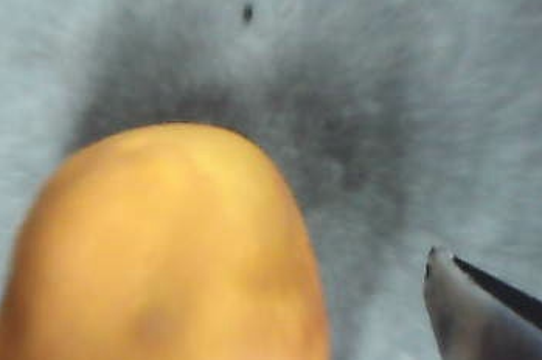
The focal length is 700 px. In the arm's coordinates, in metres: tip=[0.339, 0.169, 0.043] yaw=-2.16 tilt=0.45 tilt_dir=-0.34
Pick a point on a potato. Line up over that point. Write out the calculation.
Potato: pixel (159, 304)
Where the gripper would land: (184, 266)
Offset right in the picture ~ 0.000 m
Offset up in the picture ~ -0.001 m
Picture right, in the arm's axes = (cos(yaw), sin(yaw)) = (cos(-2.16), sin(-2.16)) = (-0.556, -0.831)
Picture up, in the arm's axes = (-sin(yaw), cos(yaw)) = (0.831, -0.556)
Move = offset right * picture right + offset up * picture up = 0.000 * (-0.556, -0.831) + (-0.001) * (0.831, -0.556) = (-0.001, 0.001) m
Target = tip + move = (0.339, 0.169) + (-0.001, 0.001) = (0.338, 0.170) m
Distance to move = sqrt((-0.001)**2 + 0.001**2) = 0.001 m
Lined up before the move (within 0.02 m)? 0.001 < 0.02, so yes
